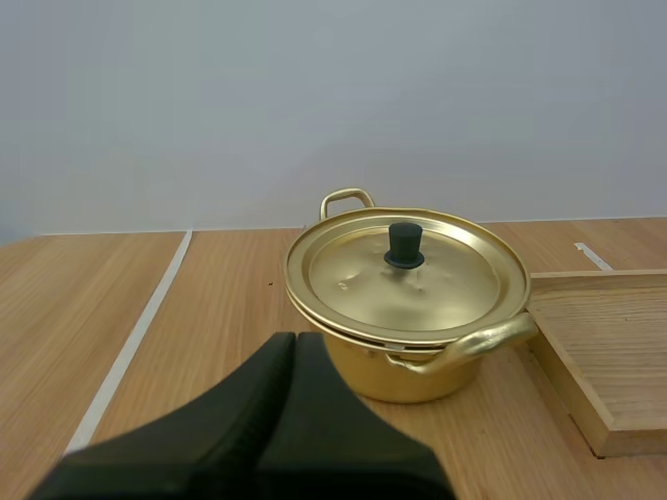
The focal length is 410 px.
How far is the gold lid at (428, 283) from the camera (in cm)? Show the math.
Real size ≈ 16.5 cm
Opposite edges: (292, 245), (520, 309)
Size in the image = √((520 − 292)² + (309 − 245)²) = 237 px
Depth = focal length × real size / size in the image = 410 × 16.5 / 237 = 28.5 cm
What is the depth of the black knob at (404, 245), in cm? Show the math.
Real size ≈ 3.2 cm
Opposite edges: (404, 222), (404, 268)
Size in the image = 268 − 222 = 46 px
Depth = focal length × real size / size in the image = 410 × 3.2 / 46 = 28.5 cm
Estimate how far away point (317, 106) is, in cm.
42.9
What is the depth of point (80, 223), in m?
0.48
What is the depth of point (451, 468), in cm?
23.5
